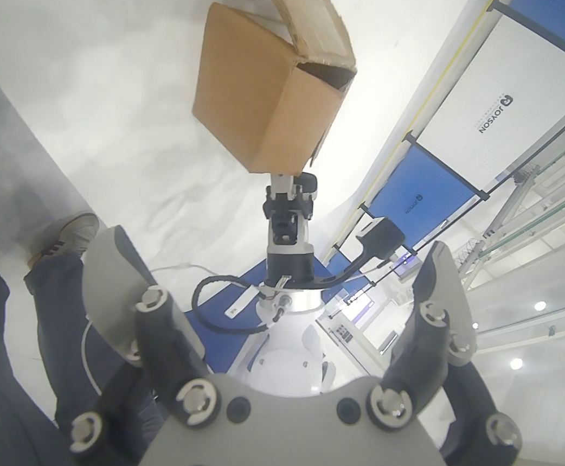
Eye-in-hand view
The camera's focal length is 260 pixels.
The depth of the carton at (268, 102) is 162 mm.
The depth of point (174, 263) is 381 mm.
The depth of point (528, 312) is 4130 mm.
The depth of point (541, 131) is 2073 mm.
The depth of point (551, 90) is 1889 mm.
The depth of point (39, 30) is 120 mm.
